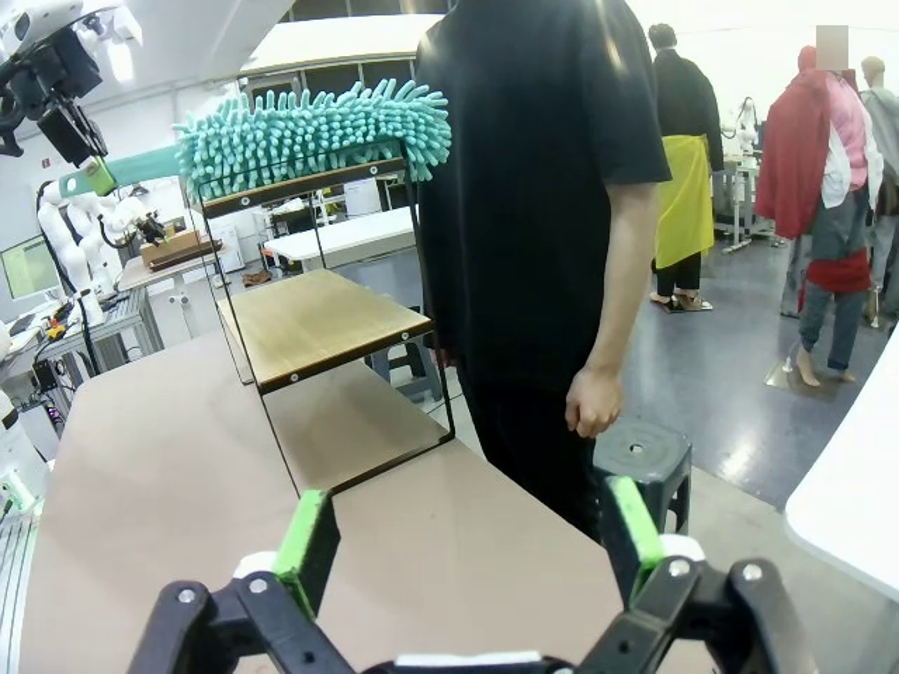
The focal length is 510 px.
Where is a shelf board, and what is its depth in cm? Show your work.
Position in the image: (306, 323)
Opposite edges: (246, 346), (385, 297)
Span in pixels = sqrt((385 - 246)^2 + (346 - 297)^2) = 147 px
Actual span ≈ 19.1 cm
Depth = focal length * actual span / span in pixels = 510 * 19.1 / 147 = 66.3 cm
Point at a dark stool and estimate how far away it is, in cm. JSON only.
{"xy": [648, 452], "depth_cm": 116.3}
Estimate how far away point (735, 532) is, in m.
1.26
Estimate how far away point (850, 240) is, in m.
1.58
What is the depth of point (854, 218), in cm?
153.3
